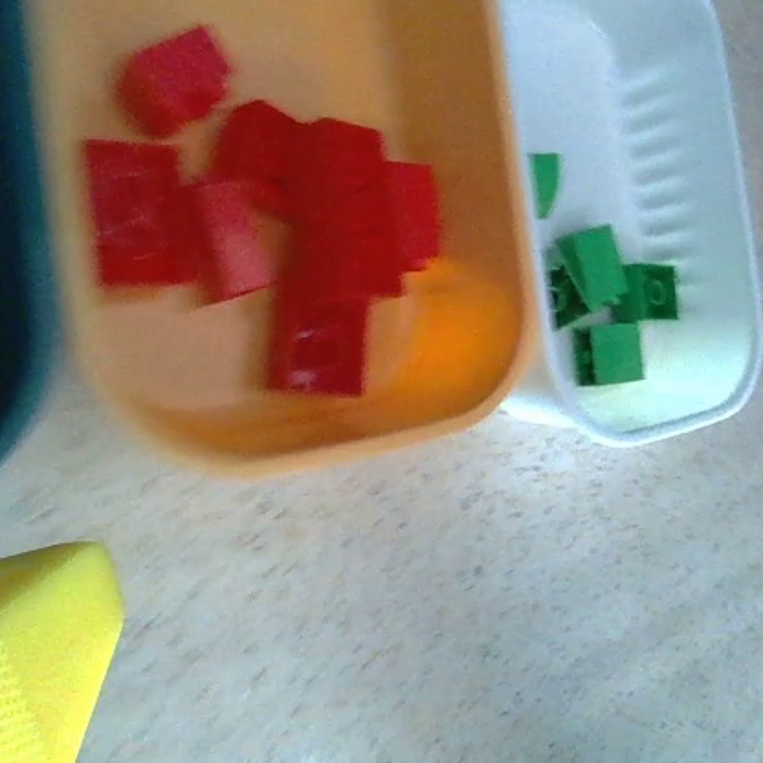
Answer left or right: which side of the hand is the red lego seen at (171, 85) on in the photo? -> left
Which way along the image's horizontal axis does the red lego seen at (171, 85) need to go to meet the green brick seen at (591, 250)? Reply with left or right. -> right
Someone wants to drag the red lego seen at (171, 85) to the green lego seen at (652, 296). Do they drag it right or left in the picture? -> right
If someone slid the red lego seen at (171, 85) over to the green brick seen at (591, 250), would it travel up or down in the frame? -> down
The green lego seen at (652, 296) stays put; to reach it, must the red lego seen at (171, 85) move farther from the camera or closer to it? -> farther
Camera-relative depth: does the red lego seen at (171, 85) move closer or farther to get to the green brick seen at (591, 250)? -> farther
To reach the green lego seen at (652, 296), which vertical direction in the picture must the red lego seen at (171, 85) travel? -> down
